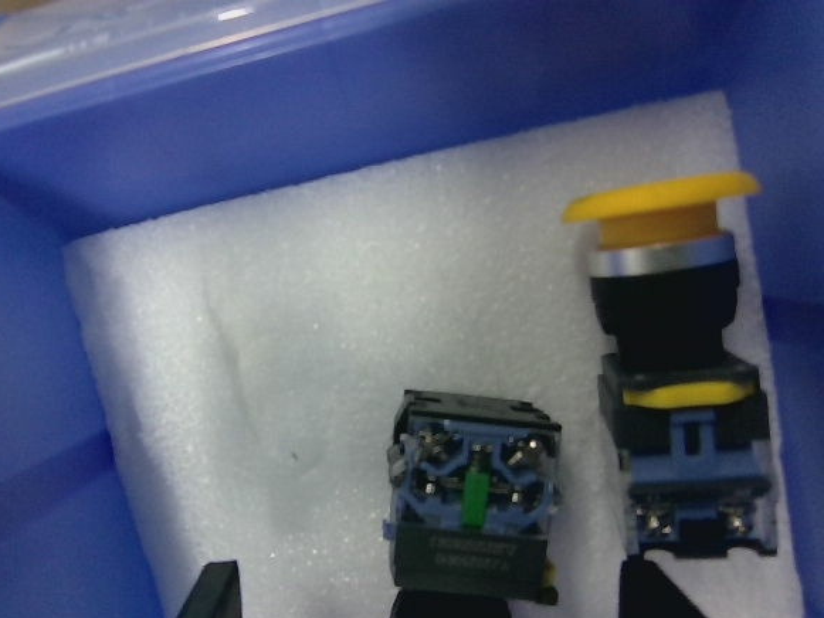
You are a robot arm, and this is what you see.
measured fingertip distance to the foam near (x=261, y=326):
75 millimetres
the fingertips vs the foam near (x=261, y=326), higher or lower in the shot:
lower
